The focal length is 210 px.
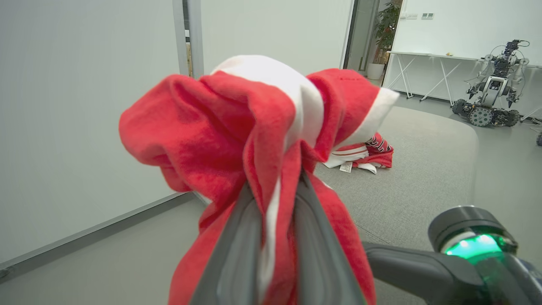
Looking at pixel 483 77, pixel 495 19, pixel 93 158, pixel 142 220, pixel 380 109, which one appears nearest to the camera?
pixel 380 109

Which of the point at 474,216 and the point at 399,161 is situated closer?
the point at 474,216

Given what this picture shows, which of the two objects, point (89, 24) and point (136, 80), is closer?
point (89, 24)

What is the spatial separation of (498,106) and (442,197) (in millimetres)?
3002

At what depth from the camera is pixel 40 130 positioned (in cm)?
47.2

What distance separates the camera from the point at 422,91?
3.203 m

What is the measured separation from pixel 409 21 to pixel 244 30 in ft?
11.311

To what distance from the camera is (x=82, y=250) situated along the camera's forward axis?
2.053 ft

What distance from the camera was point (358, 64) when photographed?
14.665ft

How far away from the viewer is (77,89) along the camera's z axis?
50.0 centimetres

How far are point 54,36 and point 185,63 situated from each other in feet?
1.037

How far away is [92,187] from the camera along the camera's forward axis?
0.593m

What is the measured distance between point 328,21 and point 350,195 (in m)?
1.040

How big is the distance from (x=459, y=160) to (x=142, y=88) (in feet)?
3.124

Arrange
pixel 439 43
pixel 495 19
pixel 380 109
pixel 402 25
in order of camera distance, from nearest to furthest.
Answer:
pixel 380 109
pixel 495 19
pixel 439 43
pixel 402 25

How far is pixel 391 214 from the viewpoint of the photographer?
0.383 metres

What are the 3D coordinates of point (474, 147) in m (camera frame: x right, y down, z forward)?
(0.707, 0.004, 0.689)

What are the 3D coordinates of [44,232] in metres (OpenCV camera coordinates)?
(-0.636, 0.244, 0.540)

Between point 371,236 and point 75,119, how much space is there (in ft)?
2.436

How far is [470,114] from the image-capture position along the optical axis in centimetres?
237.2

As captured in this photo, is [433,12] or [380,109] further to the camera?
[433,12]

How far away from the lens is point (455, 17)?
2557 mm

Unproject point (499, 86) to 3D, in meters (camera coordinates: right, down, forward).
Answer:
(2.493, -0.651, 2.115)
